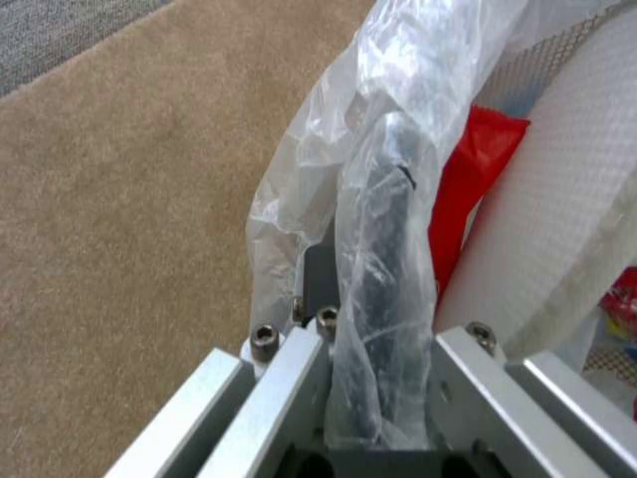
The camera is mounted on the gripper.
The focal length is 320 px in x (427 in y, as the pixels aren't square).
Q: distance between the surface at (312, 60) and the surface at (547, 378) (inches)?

Approximately 29.0 in.

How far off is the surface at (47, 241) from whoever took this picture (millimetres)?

Approximately 394 mm.

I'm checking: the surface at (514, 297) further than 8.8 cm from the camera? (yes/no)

Yes.

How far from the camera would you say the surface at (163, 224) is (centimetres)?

Approximately 45.0 cm.

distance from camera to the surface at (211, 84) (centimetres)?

Approximately 59.3 cm.

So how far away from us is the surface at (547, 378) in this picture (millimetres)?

Approximately 74 mm.

